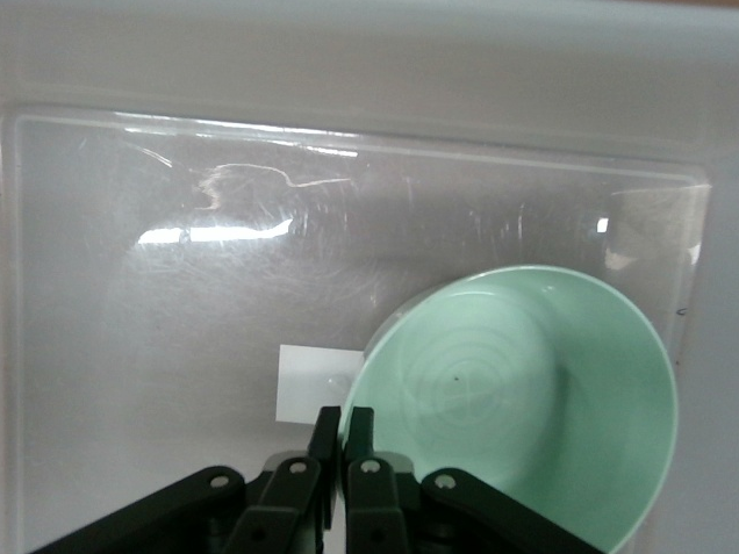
How much distance separates the camera from pixel (496, 338)? Use mm. A rough figure will do.

188

What's the z-distance of pixel (291, 164) from the camera? Use mm. A rough figure will do.

189

From where this photo was taken, how far away is pixel (547, 232)? Use mm. A rough figure will do.

192

Q: distance between pixel (661, 410) and pixel (566, 415)? Use mm. A rough figure will do.

39

